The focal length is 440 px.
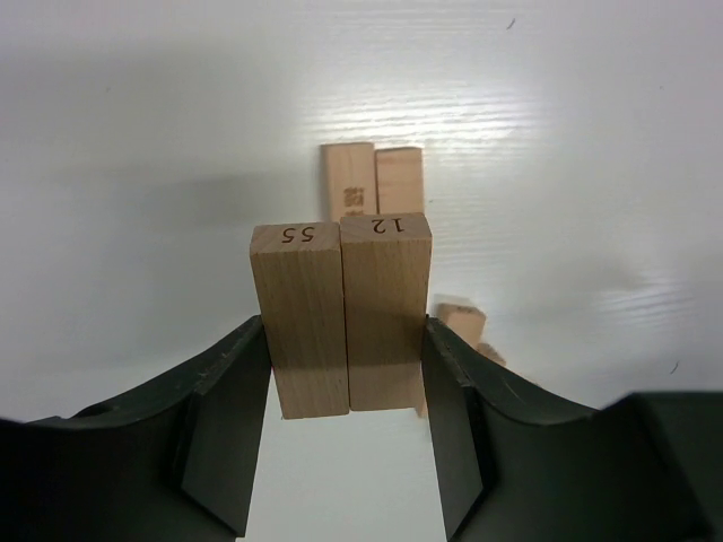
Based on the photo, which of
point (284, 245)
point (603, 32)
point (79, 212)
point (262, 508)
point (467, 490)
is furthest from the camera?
point (262, 508)

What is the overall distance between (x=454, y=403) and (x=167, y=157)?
190mm

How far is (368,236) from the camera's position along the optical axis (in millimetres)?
122

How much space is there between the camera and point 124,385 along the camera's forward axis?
9.86 inches

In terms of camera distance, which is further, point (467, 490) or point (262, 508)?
point (262, 508)

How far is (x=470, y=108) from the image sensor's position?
23.8cm

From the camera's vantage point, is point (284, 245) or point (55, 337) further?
point (55, 337)

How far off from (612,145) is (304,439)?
0.862 ft

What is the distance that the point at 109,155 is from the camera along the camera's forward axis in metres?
0.212

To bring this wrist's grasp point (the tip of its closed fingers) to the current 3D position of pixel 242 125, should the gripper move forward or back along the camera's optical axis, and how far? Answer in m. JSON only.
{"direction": "forward", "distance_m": 0.070}

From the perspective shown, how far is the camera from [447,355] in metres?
0.106

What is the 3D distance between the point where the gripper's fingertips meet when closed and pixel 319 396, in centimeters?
2.6

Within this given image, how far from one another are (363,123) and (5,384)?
23.8 centimetres

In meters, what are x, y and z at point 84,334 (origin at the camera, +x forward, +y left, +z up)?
(0.237, 0.152, -0.034)

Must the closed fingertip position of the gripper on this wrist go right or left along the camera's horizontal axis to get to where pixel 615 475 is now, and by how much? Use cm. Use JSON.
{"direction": "right", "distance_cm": 3.0}

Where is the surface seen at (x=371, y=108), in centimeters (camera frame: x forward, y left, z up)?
(22.9, -0.3, 8.4)

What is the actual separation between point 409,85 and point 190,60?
10.8cm

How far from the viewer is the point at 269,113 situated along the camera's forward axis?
0.220 meters

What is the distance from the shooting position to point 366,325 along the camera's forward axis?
0.446 feet

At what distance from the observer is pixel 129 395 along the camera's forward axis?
83 mm

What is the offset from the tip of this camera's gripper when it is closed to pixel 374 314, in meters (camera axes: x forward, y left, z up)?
(-0.015, -0.009, 0.006)

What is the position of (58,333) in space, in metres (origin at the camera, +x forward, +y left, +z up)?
(0.234, 0.164, -0.033)

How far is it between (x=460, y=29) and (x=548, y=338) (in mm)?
197

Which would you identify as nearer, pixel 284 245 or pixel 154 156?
pixel 284 245

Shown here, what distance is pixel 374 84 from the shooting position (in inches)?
8.87

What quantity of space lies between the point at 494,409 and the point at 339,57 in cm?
19.9

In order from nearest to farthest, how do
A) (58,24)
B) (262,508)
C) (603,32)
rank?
(58,24), (603,32), (262,508)
